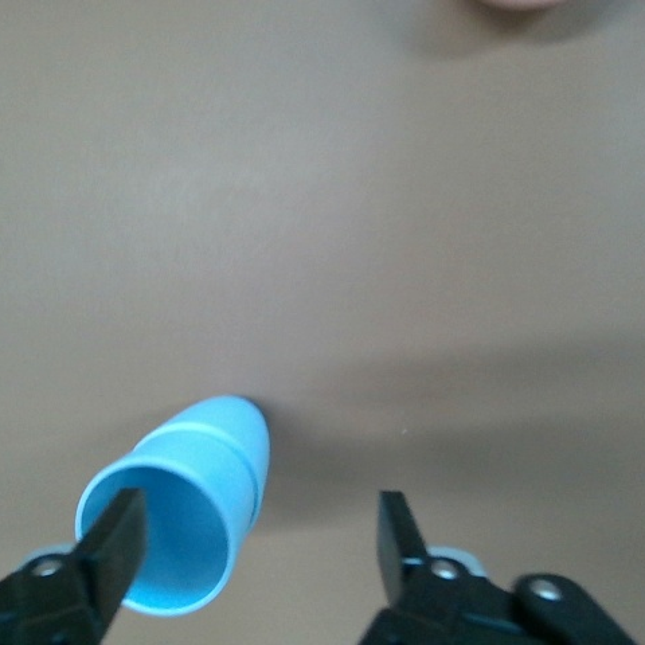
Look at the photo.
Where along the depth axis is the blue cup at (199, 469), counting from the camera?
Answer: 23.0 centimetres
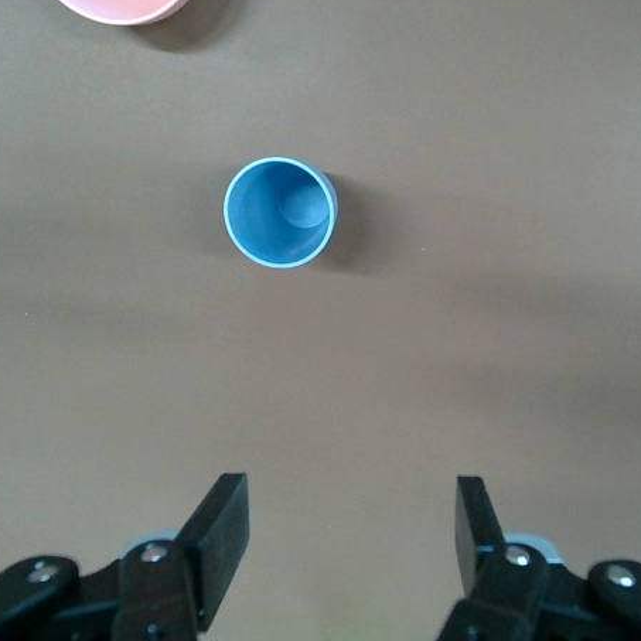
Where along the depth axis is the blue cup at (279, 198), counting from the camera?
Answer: 48.8 centimetres
